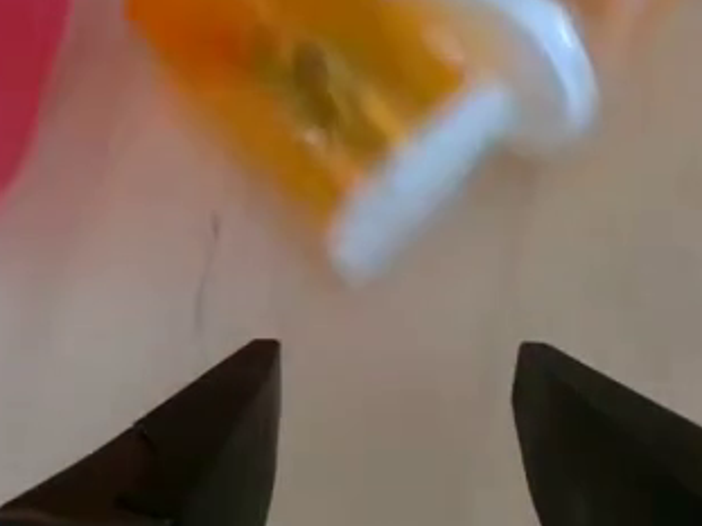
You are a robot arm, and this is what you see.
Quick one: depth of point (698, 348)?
6.5 in.
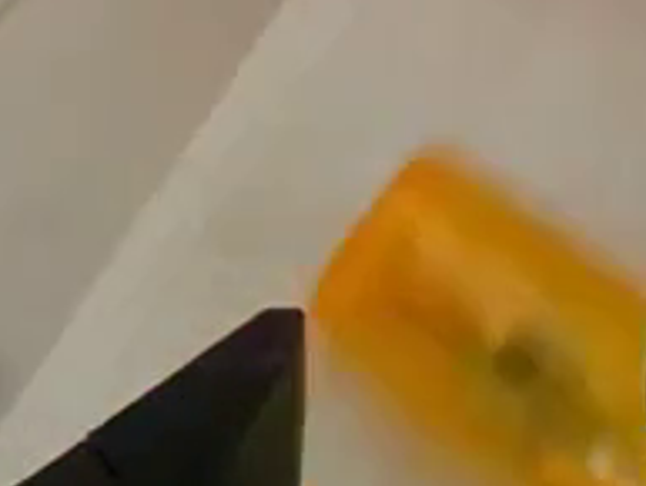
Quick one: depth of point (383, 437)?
7.8 in.
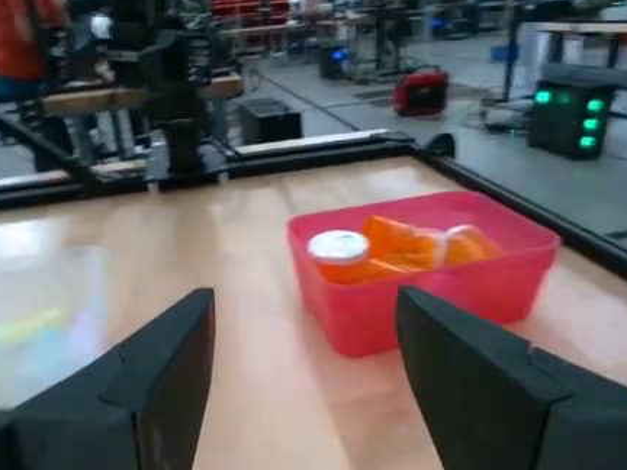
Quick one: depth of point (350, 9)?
195.7 in.
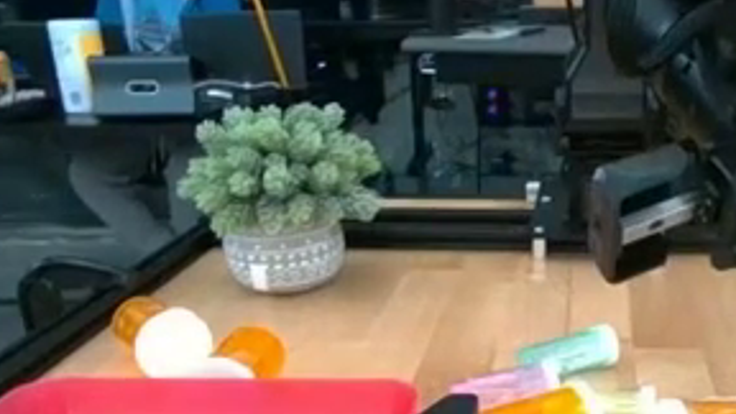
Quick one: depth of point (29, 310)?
27.1 in.
